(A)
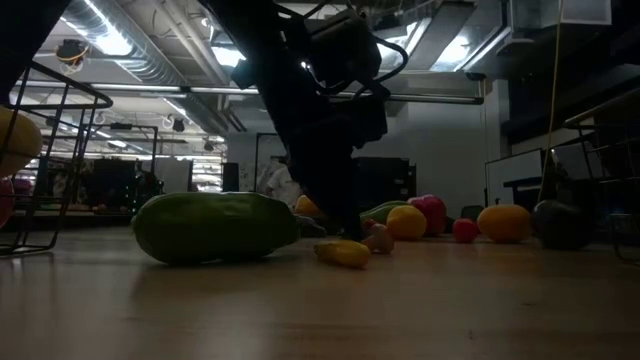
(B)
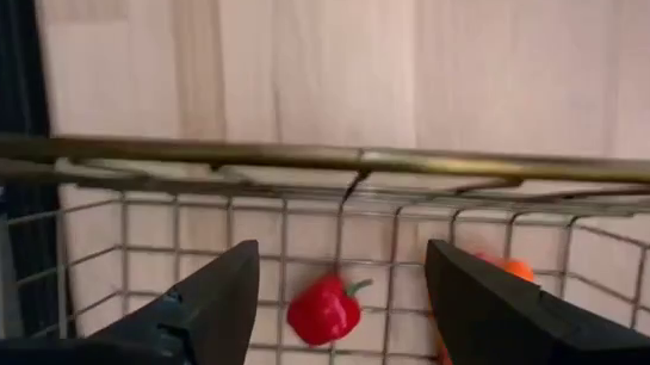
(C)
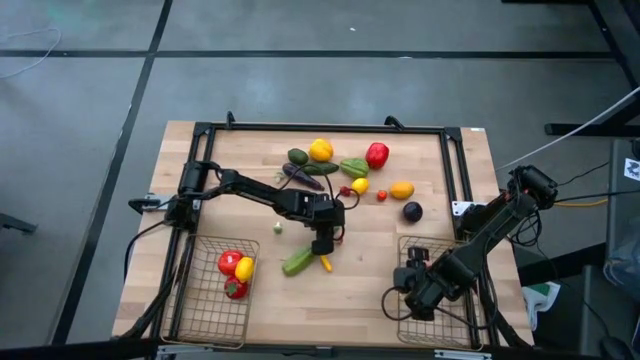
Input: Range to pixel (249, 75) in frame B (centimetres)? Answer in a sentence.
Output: The picture puts pixel (249, 75) in frame B at a depth of 20.0 cm.
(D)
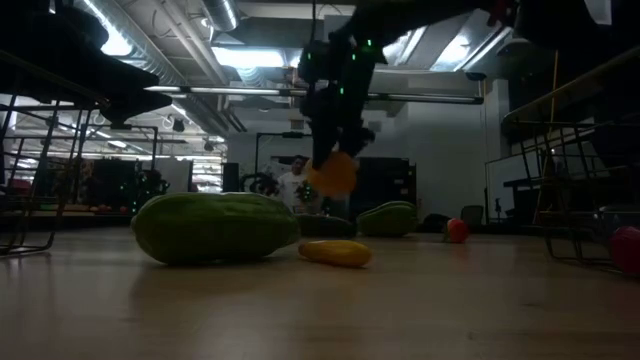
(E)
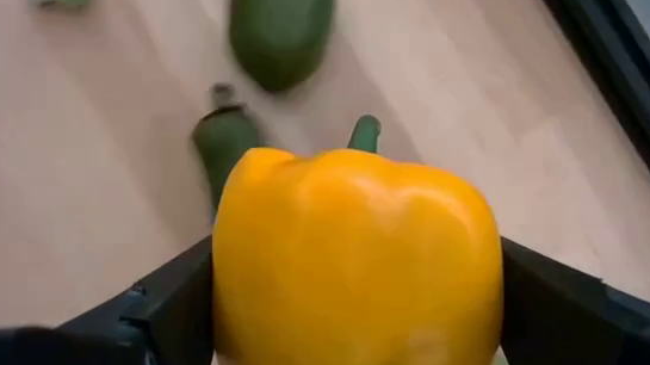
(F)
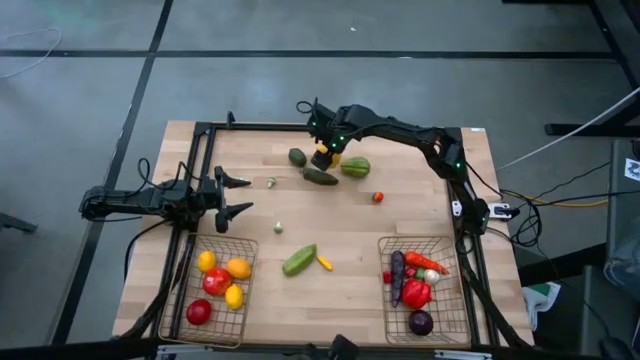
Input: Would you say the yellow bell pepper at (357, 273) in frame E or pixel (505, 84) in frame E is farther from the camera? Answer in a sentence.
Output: For the yellow bell pepper at (357, 273) in frame E versus pixel (505, 84) in frame E, the deeper object is pixel (505, 84) in frame E.
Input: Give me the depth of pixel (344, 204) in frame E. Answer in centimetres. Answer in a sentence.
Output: Looking through the camera, pixel (344, 204) in frame E is about 7.4 cm away.
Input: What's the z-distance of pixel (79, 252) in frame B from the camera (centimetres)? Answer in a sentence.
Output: The picture puts pixel (79, 252) in frame B at a depth of 21.4 cm.
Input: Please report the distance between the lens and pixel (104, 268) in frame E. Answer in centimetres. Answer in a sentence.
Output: Pixel (104, 268) in frame E appears at a camera distance of 22.3 cm.
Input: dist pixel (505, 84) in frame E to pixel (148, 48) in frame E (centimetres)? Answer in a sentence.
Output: Pixel (148, 48) in frame E lies at a distance from pixel (505, 84) in frame E of about 20.3 cm.
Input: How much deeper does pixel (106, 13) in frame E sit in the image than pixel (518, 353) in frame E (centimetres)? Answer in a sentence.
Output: Along the optical axis, pixel (106, 13) in frame E is offset behind pixel (518, 353) in frame E by 13.7 cm.
